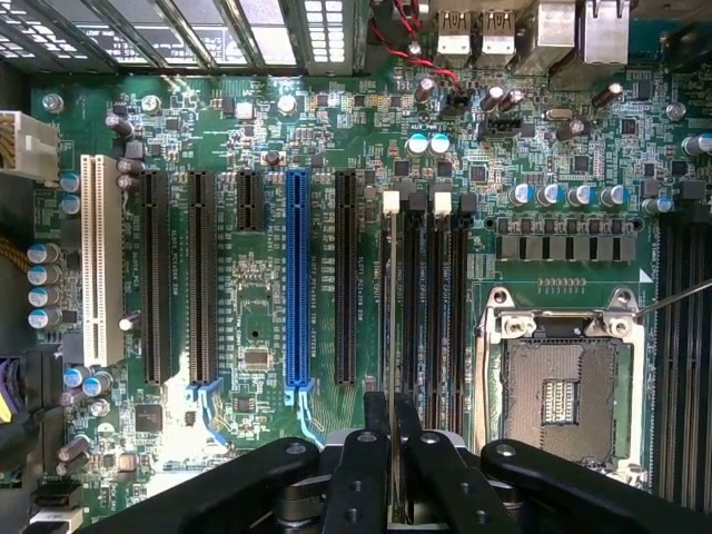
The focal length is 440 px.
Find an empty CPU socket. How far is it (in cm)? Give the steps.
Position in the image: (562, 391)
Opposite edges: (505, 397), (614, 401)
Apparent size = √((614 − 505)² + (401 − 397)²) = 109 px
True size ≈ 5.0 cm
Distance = focal length × true size / apparent size = 440 × 5.0 / 109 = 20.2 cm
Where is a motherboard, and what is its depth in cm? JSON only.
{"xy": [267, 323], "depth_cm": 19.2}
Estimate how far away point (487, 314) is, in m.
0.192
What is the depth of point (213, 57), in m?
0.190
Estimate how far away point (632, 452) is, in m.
0.195
